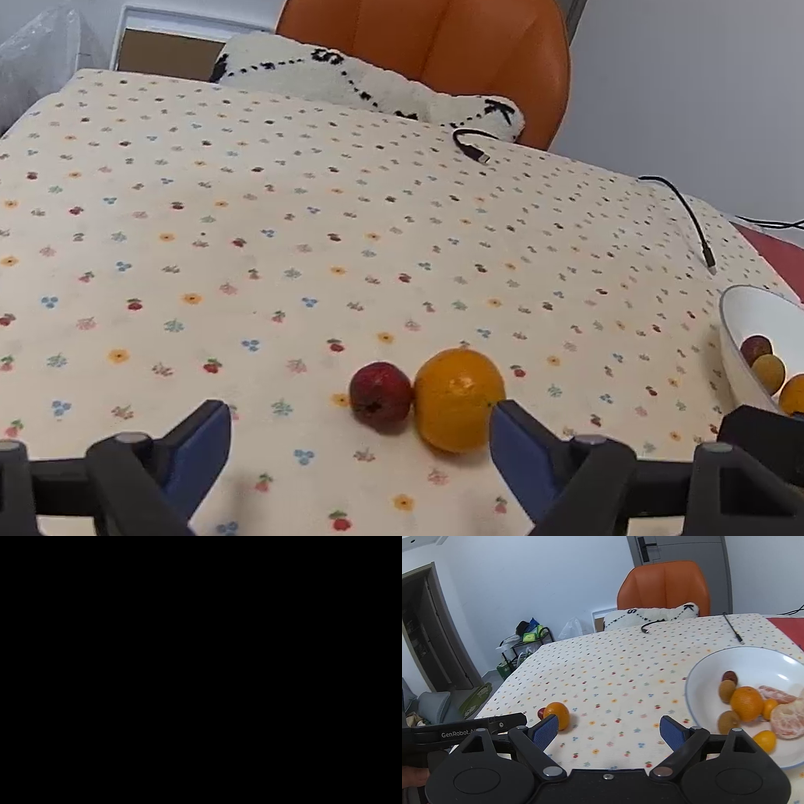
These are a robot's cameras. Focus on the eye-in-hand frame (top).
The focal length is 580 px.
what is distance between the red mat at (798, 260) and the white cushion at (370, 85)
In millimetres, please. 671mm.
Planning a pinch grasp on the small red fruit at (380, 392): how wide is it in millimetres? 25mm.
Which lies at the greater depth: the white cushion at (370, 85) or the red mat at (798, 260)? The white cushion.
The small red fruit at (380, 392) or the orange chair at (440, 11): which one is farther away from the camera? The orange chair.
